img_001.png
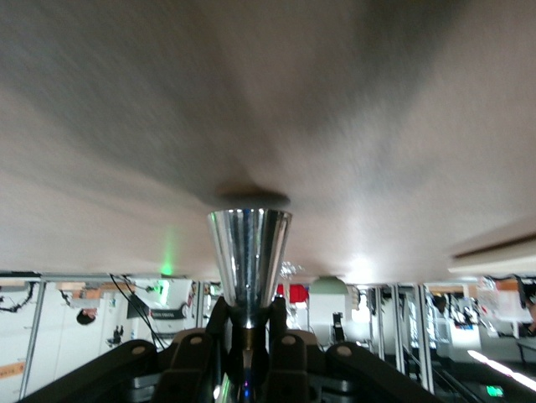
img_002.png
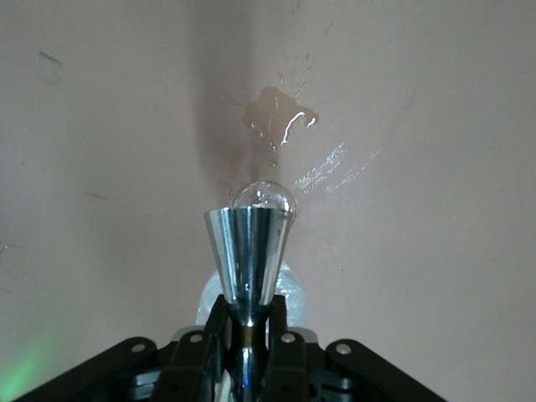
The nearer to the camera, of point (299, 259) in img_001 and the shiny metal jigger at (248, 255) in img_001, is the shiny metal jigger at (248, 255) in img_001.
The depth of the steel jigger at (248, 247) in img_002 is 13cm.
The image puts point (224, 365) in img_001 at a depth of 14cm.
